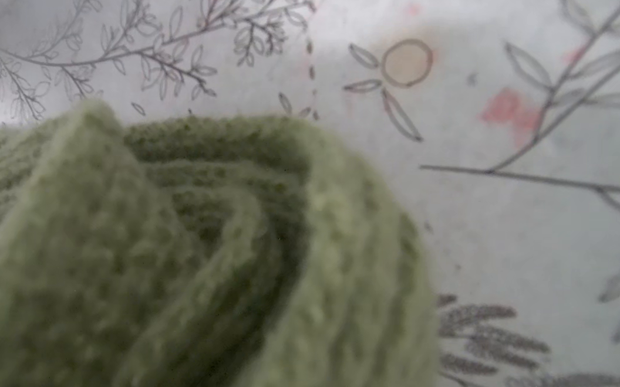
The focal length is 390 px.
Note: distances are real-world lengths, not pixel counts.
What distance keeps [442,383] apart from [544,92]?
53 mm

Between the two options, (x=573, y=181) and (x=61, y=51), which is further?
(x=61, y=51)

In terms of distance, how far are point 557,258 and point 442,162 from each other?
24 millimetres

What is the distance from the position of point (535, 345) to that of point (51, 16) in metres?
0.151

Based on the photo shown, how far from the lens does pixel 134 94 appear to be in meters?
0.107

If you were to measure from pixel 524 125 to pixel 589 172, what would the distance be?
1.2 cm

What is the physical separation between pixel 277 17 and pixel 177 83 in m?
0.031

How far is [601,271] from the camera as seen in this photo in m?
0.075

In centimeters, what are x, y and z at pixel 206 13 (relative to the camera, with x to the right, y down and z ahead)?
(-2.6, -4.1, 9.8)

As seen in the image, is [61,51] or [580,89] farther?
[61,51]

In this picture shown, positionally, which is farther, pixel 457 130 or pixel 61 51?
pixel 61 51

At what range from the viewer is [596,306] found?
0.248 ft

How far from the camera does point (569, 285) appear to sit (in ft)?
0.252

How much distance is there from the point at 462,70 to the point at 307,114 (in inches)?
1.17

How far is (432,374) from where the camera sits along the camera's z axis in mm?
82

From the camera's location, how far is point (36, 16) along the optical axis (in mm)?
120

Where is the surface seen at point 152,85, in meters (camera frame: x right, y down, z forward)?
(-0.044, -0.028, 0.105)

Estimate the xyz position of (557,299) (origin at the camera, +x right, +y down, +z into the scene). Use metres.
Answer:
(0.041, 0.017, 0.077)

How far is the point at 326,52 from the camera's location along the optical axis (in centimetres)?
8.8

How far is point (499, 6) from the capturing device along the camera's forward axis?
0.078 metres

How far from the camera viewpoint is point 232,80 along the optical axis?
9.6 centimetres
